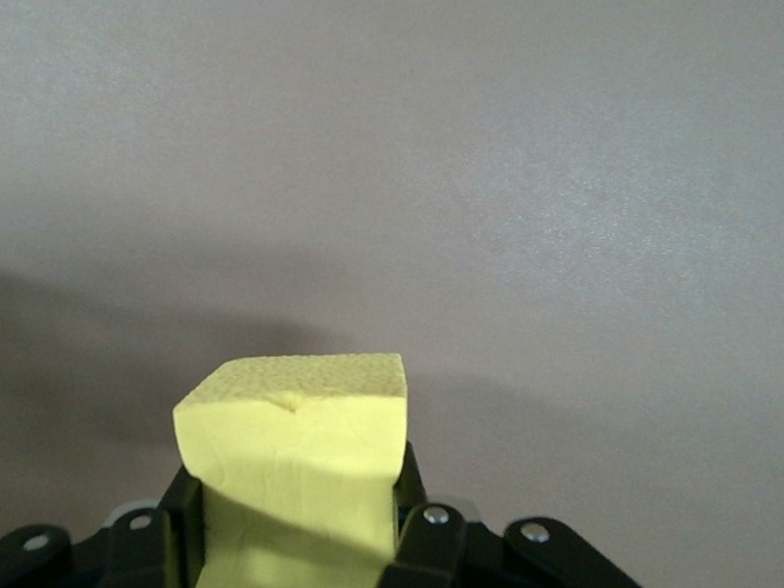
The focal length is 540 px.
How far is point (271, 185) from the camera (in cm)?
25.7
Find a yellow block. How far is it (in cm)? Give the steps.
Location: (293, 441)
Opposite edges: (198, 478), (396, 478)
Apparent size = 396 − 198 = 198 px
Real size ≈ 5.0 cm
Depth = focal length × real size / apparent size = 540 × 5.0 / 198 = 13.6 cm
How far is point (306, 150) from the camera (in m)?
0.255
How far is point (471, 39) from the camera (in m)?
0.247
